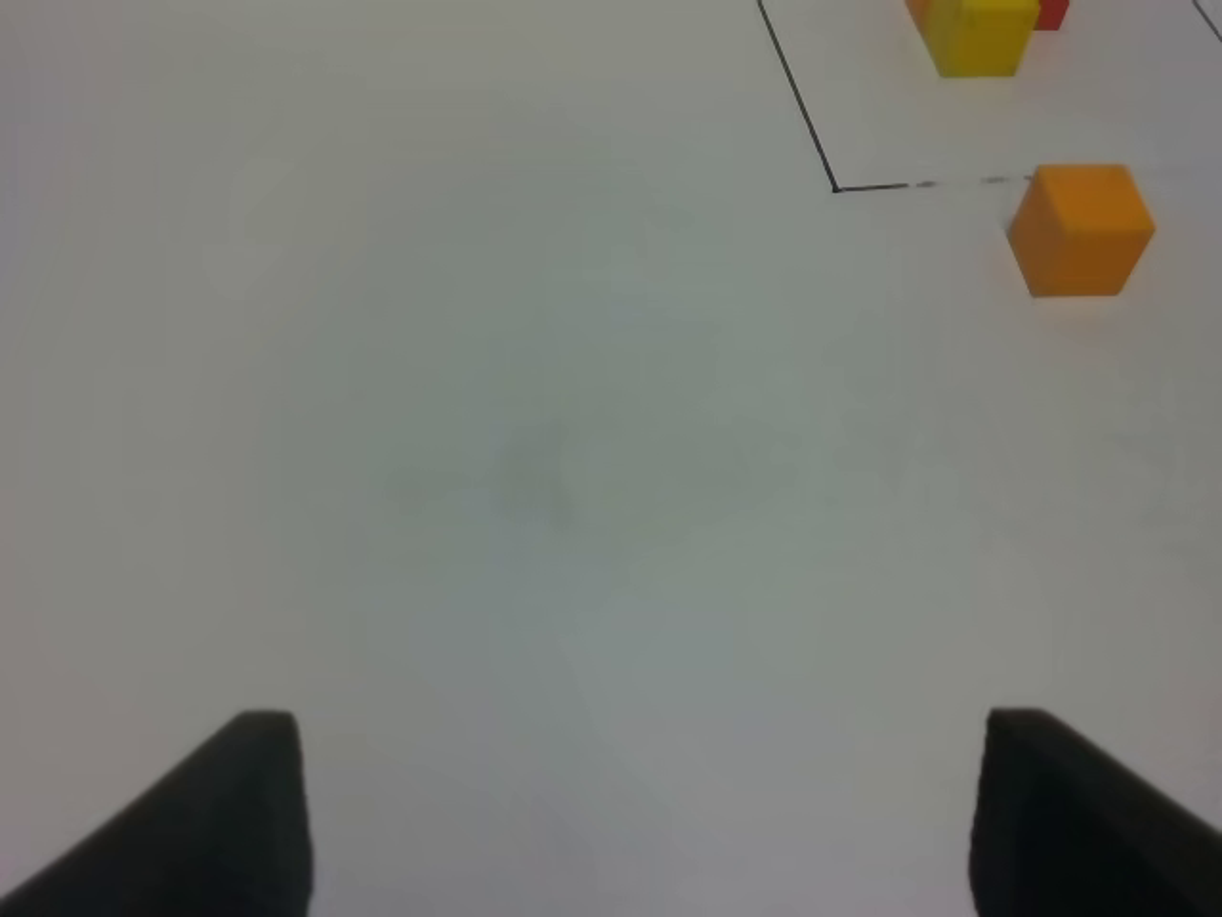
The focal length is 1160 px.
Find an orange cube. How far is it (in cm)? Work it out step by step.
Pixel: (1083, 230)
Edge pixels: (1009, 231), (1154, 231)
Size in the image = 1154 - 1009 = 145 px
Real size ≈ 6.2 cm
Distance from the camera = focal length * real size / size in the image = 1160 * 6.2 / 145 = 49.6 cm
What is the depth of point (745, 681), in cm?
39.1
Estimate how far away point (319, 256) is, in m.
0.504
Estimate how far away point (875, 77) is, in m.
0.597
